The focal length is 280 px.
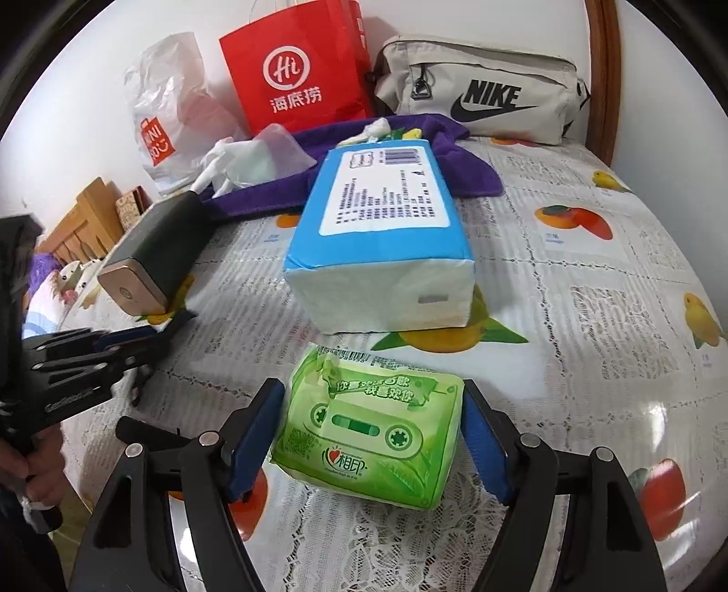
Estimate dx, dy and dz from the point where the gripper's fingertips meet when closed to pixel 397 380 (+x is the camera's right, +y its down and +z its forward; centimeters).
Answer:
(0.9, -0.9, -2.4)

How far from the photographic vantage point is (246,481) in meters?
0.07

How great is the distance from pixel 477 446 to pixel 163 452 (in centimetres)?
10.4

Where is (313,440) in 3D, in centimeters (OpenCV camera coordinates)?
(-2.1, 4.7, 9.2)

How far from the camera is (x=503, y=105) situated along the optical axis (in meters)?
0.31

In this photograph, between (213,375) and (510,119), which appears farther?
(510,119)

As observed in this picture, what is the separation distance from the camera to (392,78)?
34.5cm

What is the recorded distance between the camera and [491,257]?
187 mm

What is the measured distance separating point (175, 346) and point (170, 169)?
1.486ft

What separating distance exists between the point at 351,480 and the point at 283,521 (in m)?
0.06

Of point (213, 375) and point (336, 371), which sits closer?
point (336, 371)

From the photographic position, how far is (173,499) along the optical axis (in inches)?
4.16

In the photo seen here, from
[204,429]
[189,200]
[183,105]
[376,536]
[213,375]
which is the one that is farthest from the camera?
[183,105]

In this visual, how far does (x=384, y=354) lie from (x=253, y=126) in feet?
1.69

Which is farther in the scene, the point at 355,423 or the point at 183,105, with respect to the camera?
the point at 183,105

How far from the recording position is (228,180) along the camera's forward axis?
294 millimetres

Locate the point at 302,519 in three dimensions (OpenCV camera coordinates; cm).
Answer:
(-3.2, 9.9, 10.2)

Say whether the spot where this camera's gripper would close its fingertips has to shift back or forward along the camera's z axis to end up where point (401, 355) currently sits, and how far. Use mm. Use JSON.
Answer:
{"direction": "forward", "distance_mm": 20}

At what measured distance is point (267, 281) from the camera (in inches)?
8.22

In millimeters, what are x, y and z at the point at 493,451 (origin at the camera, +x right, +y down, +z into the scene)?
(37, 43, 70)

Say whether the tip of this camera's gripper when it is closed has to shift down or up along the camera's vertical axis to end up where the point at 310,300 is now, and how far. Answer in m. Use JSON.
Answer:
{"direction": "up", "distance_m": 0.041}

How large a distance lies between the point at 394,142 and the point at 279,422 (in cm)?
21.8

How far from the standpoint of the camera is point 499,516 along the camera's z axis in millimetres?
90

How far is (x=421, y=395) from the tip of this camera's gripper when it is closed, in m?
0.03

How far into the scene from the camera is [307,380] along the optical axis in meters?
0.10

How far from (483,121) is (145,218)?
0.48 metres

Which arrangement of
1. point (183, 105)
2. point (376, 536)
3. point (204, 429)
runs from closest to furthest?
point (376, 536)
point (204, 429)
point (183, 105)
